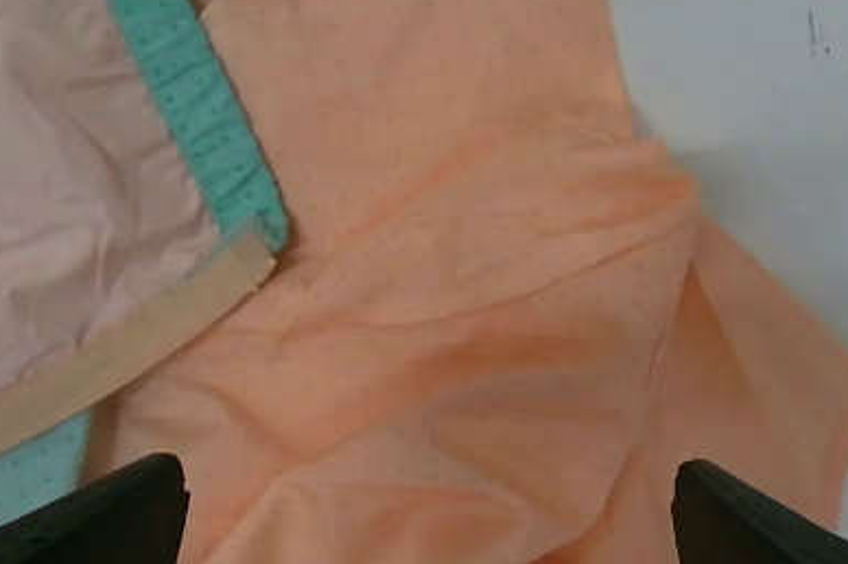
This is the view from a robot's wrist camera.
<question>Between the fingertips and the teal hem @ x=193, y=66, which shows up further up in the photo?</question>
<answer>the teal hem @ x=193, y=66</answer>
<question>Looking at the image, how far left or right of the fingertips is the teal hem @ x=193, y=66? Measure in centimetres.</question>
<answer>7.2 cm to the left</answer>
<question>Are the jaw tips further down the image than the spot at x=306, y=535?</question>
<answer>no</answer>
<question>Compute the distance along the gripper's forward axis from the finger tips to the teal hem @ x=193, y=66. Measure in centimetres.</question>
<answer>around 14.5 cm</answer>
